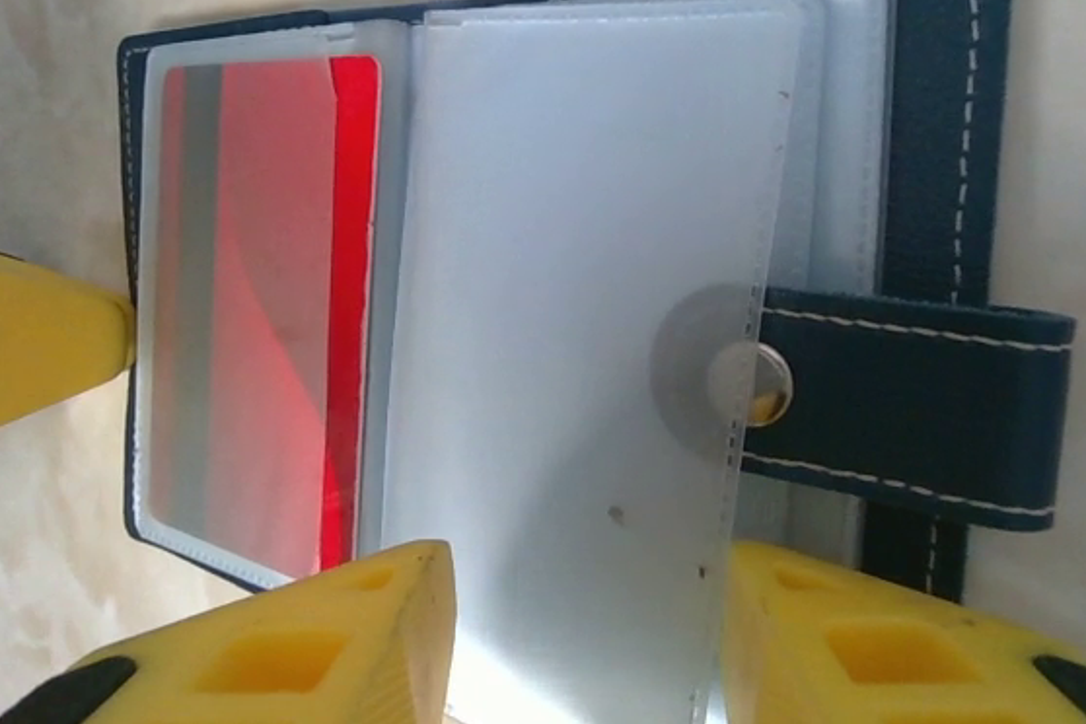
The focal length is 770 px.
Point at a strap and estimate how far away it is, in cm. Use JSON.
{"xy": [927, 405], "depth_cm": 8.1}
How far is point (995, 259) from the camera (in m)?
0.088
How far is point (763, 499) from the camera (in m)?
0.097
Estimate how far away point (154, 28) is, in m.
0.159
